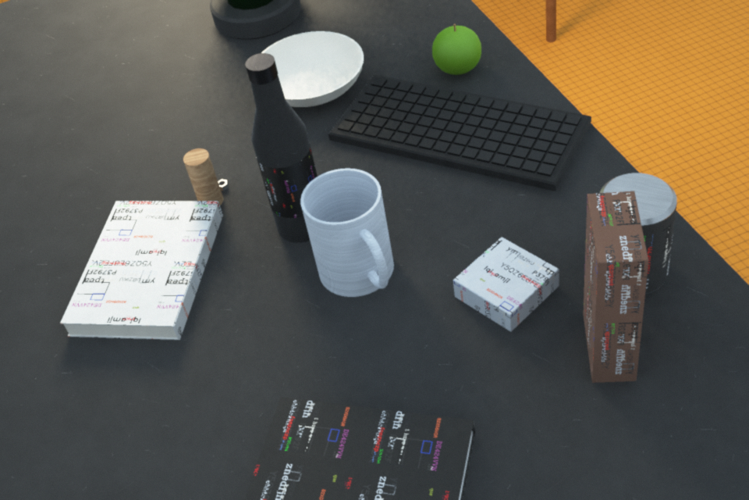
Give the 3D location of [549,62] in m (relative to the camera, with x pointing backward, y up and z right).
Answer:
(-2.659, 0.512, 0.479)

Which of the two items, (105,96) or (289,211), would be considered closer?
(289,211)

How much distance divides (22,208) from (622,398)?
77.4cm

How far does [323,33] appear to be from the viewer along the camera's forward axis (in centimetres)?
134.7

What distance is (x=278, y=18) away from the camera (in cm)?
141.5

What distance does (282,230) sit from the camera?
1.117 m

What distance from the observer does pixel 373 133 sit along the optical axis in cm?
121.5

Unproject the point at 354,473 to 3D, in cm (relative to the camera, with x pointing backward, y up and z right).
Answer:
(-87.5, -20.1, -1.8)

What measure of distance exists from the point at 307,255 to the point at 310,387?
0.185 metres

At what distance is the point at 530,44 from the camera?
2728 millimetres

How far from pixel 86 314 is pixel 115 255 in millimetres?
87

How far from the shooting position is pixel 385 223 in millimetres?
1025

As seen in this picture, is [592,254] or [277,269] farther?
[277,269]

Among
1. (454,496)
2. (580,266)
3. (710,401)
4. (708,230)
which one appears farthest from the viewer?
(708,230)

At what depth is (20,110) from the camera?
4.533 feet

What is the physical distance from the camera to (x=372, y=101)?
1265mm

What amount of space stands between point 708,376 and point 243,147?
0.642 metres
